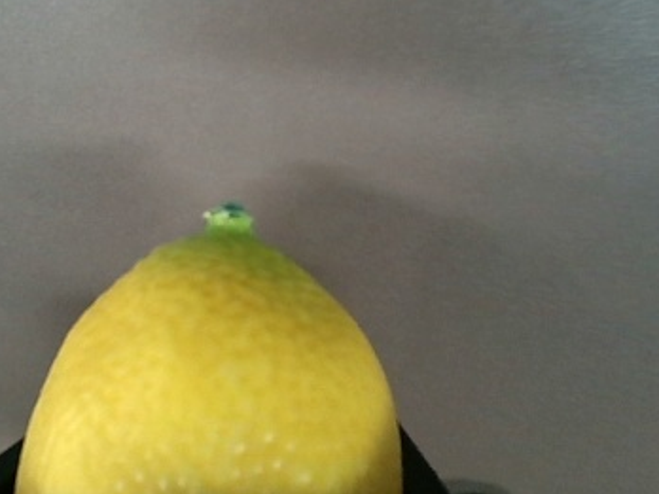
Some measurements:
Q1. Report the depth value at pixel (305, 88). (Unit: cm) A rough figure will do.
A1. About 17 centimetres

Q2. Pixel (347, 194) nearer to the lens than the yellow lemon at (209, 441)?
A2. No

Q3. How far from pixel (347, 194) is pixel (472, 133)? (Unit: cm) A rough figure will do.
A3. About 3 centimetres

